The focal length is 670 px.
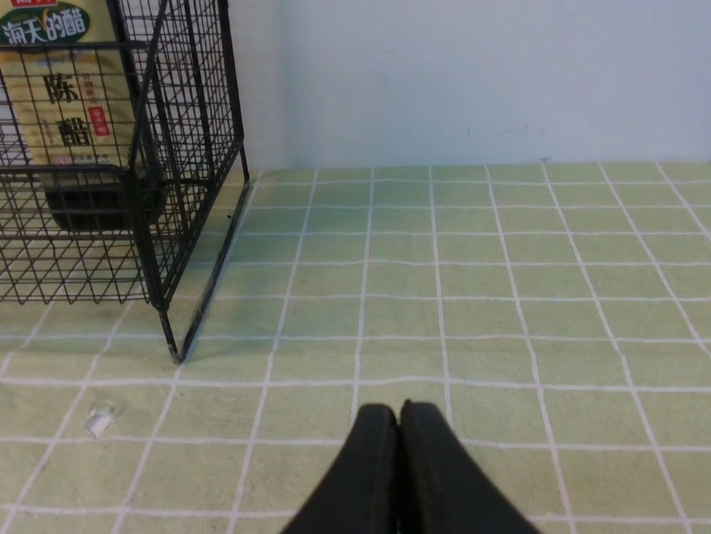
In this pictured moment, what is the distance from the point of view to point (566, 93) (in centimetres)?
56.7

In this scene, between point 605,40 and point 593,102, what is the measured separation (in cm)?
5.2

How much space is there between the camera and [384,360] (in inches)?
15.12

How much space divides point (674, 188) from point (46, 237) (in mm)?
479

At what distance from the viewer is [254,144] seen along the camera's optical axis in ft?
1.949

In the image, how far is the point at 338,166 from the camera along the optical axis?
1.987 feet

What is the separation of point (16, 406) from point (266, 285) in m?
0.162

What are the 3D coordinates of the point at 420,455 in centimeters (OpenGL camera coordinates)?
(0.9, -2.6, -9.3)

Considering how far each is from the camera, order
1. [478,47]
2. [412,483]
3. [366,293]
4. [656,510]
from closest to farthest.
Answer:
[412,483] → [656,510] → [366,293] → [478,47]

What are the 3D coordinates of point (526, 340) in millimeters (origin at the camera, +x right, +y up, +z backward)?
(101, -43, -395)

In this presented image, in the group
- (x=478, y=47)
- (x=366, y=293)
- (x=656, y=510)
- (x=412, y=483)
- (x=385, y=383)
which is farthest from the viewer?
(x=478, y=47)

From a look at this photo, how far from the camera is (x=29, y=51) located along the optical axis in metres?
0.371

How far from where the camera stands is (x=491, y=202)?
21.23 inches

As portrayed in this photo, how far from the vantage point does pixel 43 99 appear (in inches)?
15.55

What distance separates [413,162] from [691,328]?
0.284m

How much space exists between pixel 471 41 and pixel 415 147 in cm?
10.1

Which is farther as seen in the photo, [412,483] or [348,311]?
[348,311]

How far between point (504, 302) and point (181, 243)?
0.204 m

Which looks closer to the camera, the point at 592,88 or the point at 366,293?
the point at 366,293

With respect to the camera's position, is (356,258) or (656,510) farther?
(356,258)

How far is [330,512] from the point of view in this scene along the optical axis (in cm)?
8.0

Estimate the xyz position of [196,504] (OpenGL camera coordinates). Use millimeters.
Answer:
(-72, -108, -306)

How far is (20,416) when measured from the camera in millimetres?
357
